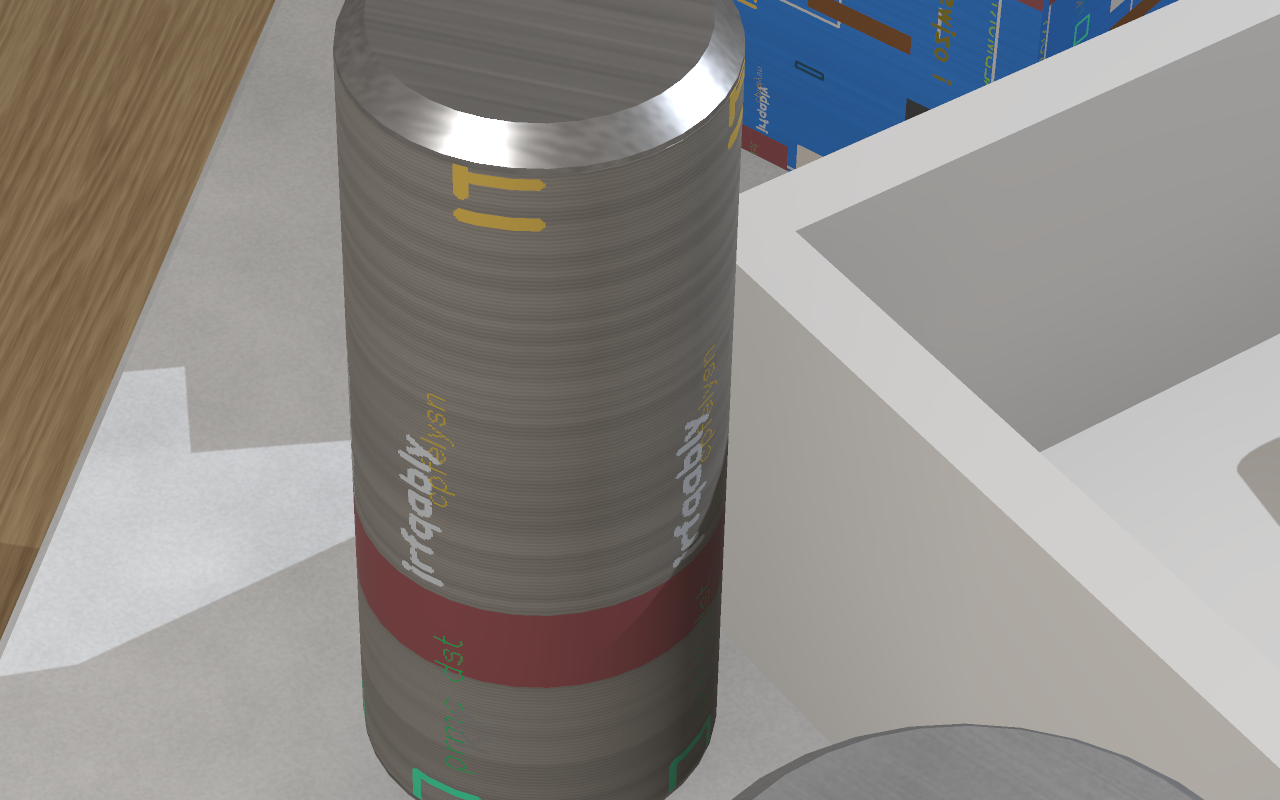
Could you check which is nearer to the camera, point x=366, y=244 or point x=338, y=292?
It looks like point x=366, y=244 is nearer.
What's the distance from my viewpoint to point x=819, y=393 (centimeters)?
Its depth is about 55.3cm.
Estimate the distance between the camera and point x=1225, y=88. (Unit: centimeters)
Estimated at 60.7cm.
How far is point x=338, y=292 away from point x=1225, y=88 (centimeters)?
roughly 15.6cm
Depth estimate for point x=514, y=674, please. (Unit: centimeters)
54.9cm or so.
Depth estimate for point x=893, y=679, please. (Unit: centimeters)
The camera is 56.8cm from point x=893, y=679.
Please report the distance between the lens and point x=1130, y=696. (Unit: centimeters)
51.4cm.
